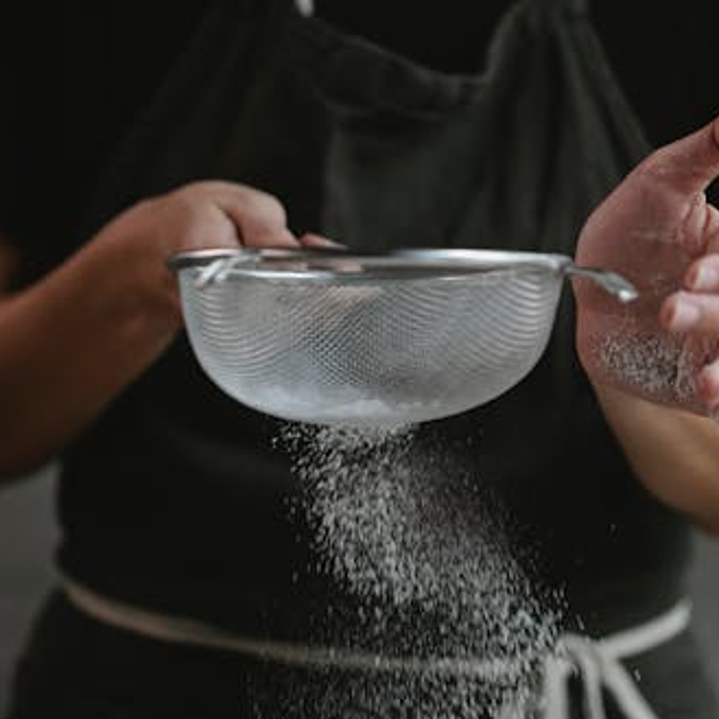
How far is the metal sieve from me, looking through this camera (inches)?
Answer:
Along the camera's viewing axis, the metal sieve is 39.5 inches out.
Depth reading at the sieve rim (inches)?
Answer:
From the viewpoint of this photo, the sieve rim is 36.8 inches away.
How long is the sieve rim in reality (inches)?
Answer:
Along its longest axis, the sieve rim measures 7.7 inches.
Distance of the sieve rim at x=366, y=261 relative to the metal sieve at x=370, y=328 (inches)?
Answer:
In the real scene, the metal sieve at x=370, y=328 and the sieve rim at x=366, y=261 are separated by 3.0 inches, point to point.
